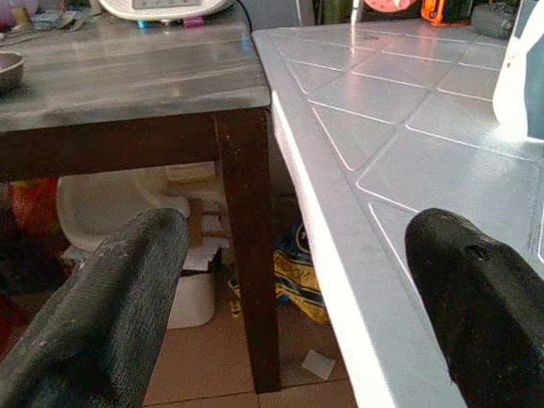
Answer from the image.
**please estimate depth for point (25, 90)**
449 mm

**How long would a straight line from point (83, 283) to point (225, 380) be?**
914 mm

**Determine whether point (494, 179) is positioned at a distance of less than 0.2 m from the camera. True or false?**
false

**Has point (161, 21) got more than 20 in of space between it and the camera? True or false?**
true

